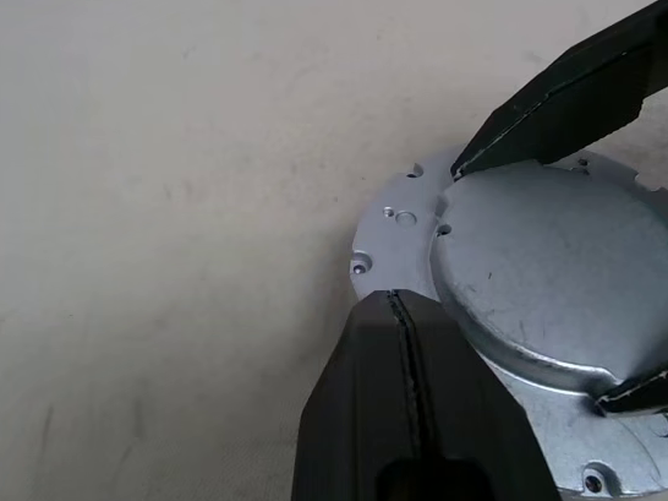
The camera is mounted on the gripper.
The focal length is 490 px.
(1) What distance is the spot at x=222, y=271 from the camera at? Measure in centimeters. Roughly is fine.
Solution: approximately 15 centimeters
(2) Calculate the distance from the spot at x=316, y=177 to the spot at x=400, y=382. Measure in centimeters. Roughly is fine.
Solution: approximately 11 centimeters
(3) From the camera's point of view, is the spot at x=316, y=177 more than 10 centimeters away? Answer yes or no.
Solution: yes
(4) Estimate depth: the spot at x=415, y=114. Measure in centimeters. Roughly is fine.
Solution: approximately 19 centimeters
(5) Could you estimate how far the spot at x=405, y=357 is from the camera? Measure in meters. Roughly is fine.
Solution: approximately 0.07 meters
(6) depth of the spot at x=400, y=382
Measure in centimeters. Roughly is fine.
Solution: approximately 7 centimeters
